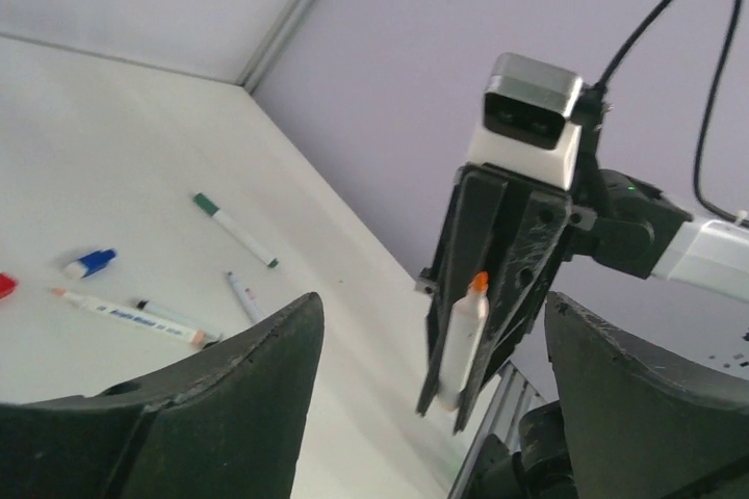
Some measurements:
Query: How far left or right should I steer the arm to line up with the red cap at 5,283?
Result: 0.304 m left, approximately.
Query: Please report the distance between the fingertips and the pen at 243,293.
Result: The pen at 243,293 is 0.383 m away.
Query: how far do I still have to push forward to be even with the red cap at 5,283
Result: The red cap at 5,283 is 0.102 m ahead.
